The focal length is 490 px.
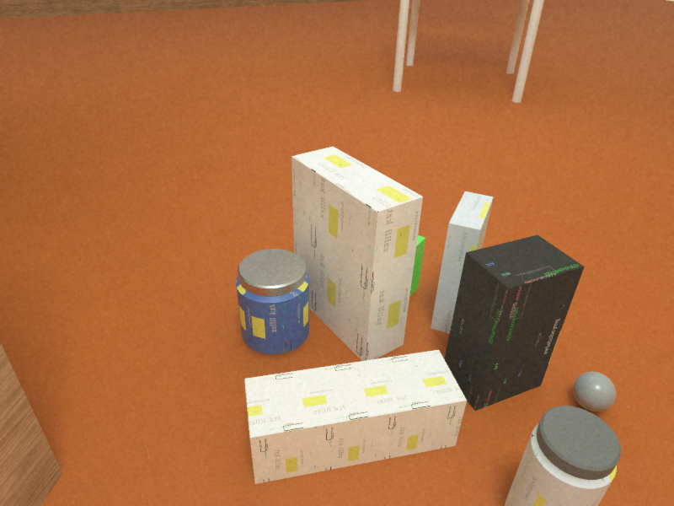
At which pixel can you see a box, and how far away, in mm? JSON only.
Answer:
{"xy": [455, 250], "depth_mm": 586}

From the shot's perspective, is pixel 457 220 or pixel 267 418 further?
pixel 457 220

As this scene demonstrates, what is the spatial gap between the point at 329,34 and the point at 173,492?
2.37 metres

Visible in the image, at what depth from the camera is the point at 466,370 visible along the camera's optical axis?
0.55 meters

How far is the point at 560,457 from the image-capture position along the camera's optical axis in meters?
0.36

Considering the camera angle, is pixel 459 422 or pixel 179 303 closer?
pixel 459 422

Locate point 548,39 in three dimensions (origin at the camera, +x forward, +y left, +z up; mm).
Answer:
(2489, -1068, 1077)

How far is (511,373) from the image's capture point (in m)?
0.54

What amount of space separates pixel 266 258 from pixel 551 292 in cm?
31.9

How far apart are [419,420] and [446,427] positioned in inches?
1.36

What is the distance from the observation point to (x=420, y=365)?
1.663 ft

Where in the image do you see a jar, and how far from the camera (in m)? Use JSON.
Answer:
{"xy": [566, 460], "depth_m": 0.358}

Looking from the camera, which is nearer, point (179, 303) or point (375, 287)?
point (375, 287)

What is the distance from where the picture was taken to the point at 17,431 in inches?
16.10

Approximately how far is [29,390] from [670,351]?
0.78 metres

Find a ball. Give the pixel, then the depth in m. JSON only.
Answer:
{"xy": [594, 391], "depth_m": 0.530}

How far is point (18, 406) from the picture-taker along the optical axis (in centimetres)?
40.7

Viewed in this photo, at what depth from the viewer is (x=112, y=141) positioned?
119.2 centimetres

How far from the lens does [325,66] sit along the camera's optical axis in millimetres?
1888

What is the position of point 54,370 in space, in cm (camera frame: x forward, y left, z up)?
(58.2, 33.3, -13.9)
